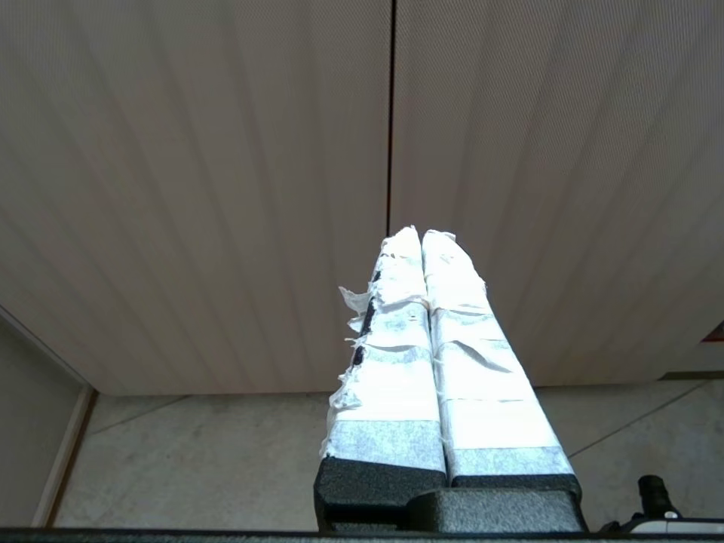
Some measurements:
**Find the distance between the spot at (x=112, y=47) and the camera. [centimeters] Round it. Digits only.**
31

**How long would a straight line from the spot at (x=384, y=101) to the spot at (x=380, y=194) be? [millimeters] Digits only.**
89

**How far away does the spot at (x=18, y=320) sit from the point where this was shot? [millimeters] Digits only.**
597

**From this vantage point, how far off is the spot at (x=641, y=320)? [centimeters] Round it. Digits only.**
58

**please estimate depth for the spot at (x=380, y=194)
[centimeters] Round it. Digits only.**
41

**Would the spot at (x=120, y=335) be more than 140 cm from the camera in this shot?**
no

